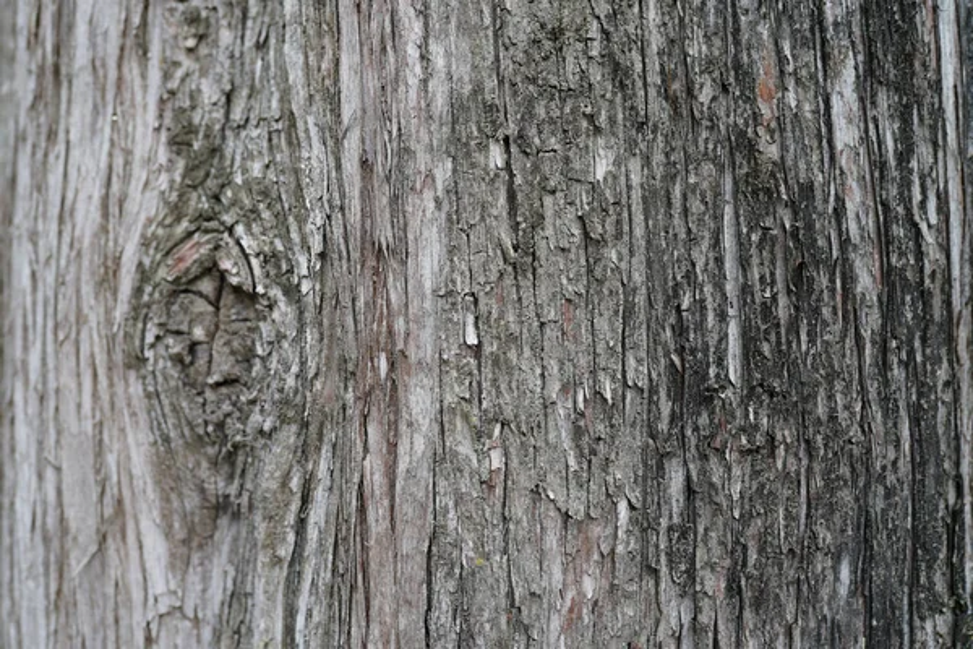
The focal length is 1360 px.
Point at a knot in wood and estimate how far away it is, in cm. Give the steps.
Location: (205, 346)
Edge pixels: (203, 231), (210, 459)
Span in pixels = sqrt((210 - 203)**2 + (459 - 231)**2) = 228 px
Real span ~ 7.0 cm
Depth = focal length * real span / span in pixels = 1360 * 7.0 / 228 = 41.8 cm
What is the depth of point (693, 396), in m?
0.444
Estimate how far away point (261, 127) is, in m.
0.419
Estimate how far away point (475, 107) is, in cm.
43.6
